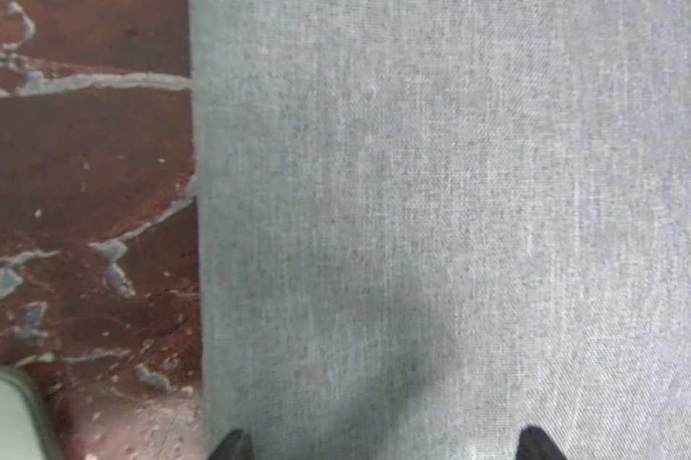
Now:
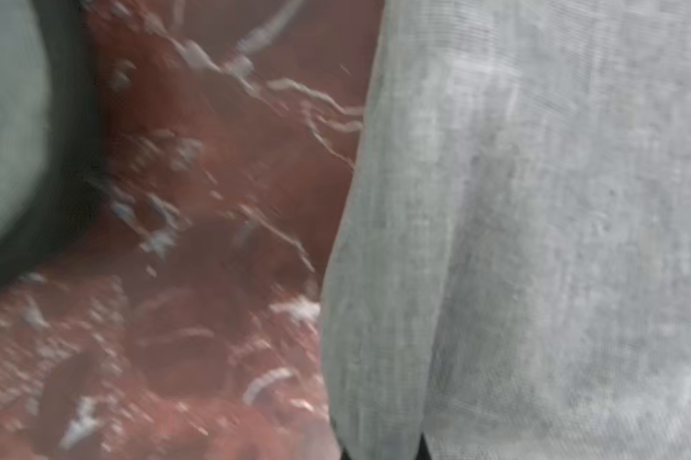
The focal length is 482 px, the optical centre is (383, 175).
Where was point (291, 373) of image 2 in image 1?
out of view
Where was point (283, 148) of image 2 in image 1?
out of view
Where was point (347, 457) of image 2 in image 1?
on the gripper
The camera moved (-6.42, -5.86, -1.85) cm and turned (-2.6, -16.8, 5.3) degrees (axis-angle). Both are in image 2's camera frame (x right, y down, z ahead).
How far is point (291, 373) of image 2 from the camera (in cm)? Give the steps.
Same point in image 1: out of view, so can't triangulate
Depth ≈ 15.6 cm
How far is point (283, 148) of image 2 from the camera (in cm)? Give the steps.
Same point in image 1: out of view, so can't triangulate
Depth ≈ 15.4 cm
